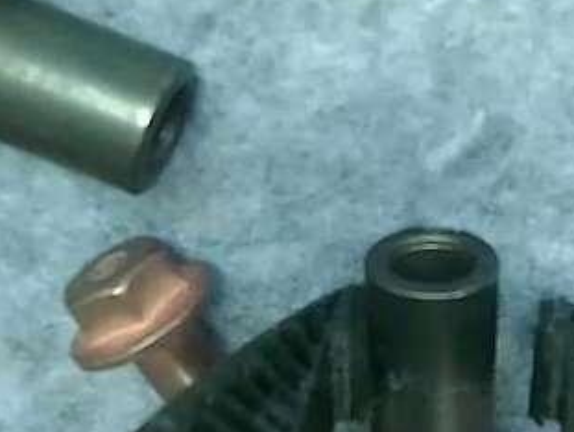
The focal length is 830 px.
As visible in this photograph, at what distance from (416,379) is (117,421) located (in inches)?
2.20

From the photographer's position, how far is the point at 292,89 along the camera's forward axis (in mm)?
110

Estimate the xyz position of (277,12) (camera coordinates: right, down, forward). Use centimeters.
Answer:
(-0.1, -2.6, 10.5)

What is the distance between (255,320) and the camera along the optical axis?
0.127 m

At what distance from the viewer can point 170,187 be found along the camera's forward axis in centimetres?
12.0

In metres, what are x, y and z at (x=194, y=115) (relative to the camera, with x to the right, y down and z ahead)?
(-0.012, -0.013, 0.114)

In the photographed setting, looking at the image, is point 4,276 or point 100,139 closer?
point 100,139

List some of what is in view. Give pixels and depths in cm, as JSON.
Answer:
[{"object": "short dark sleeve", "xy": [430, 360], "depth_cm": 10.4}]

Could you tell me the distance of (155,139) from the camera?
4.13 inches

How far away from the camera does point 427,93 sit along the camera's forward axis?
0.106m

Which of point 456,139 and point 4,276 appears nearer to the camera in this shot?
point 456,139

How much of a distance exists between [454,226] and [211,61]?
3.9 centimetres

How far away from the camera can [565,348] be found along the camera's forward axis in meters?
0.107

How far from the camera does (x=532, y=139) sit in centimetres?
10.6

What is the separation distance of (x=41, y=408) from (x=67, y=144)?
0.187 ft

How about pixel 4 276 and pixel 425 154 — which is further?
pixel 4 276

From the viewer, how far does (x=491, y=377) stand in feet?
0.362

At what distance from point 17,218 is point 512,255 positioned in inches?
2.76
